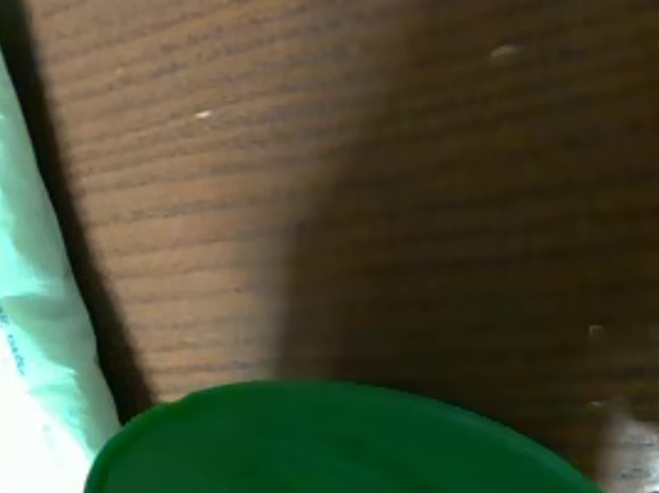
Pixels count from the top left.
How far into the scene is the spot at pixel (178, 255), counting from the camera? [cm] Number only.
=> 14.1
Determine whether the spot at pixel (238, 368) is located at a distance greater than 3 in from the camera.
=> yep
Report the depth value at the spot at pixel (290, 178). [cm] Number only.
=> 12.9
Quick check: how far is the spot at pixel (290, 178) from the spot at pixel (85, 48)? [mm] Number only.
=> 46
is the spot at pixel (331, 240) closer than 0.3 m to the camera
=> yep
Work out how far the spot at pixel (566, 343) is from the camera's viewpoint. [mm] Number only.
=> 114
